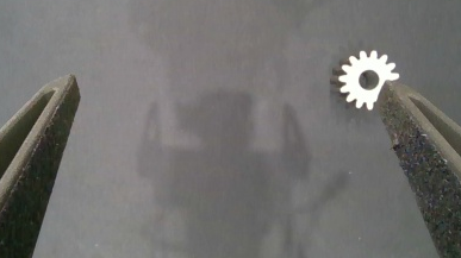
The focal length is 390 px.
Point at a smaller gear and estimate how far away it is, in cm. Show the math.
Pixel: (369, 67)
Opposite edges: (346, 99), (384, 55)
Span in pixels = √((384 − 346)² + (99 − 55)²) = 58 px
Actual span ≈ 4.1 cm
Distance from the camera = focal length × actual span / span in pixels = 390 × 4.1 / 58 = 27.6 cm
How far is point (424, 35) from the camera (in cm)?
29.7
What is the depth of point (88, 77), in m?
0.317
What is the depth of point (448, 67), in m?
0.296
